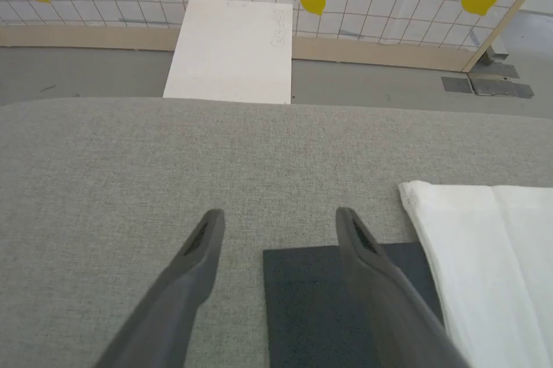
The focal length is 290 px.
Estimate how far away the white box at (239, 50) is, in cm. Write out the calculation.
Actual size ≈ 20.5 cm
Endpoints: (175, 47), (292, 54)
Size in pixels = √((292 − 175)² + (54 − 47)²) = 117 px
Depth = focal length × actual size / size in pixels = 290 × 20.5 / 117 = 50.8 cm
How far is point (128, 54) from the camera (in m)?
0.669
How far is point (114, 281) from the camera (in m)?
0.150
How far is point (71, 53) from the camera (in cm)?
66.9
